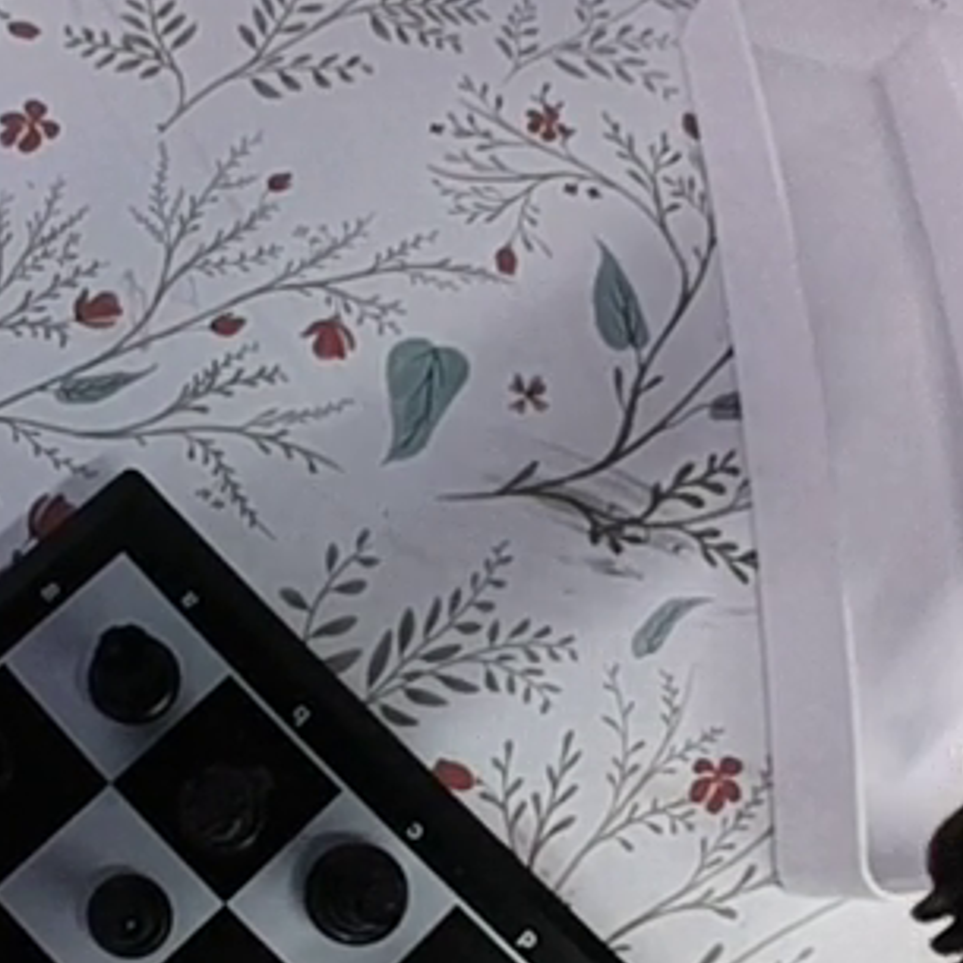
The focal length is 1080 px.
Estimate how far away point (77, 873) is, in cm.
19.1
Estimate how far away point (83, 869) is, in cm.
19.1
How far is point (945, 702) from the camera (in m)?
0.248
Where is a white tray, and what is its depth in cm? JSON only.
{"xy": [955, 206], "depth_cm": 30.0}
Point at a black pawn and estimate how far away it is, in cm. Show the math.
Pixel: (358, 891)
Opposite edges: (304, 895), (405, 895)
Size in the image = 405 − 304 = 101 px
Actual size ≈ 1.9 cm
Distance from the camera = focal length × actual size ÷ size in the image = 1080 × 1.9 ÷ 101 = 20.3 cm
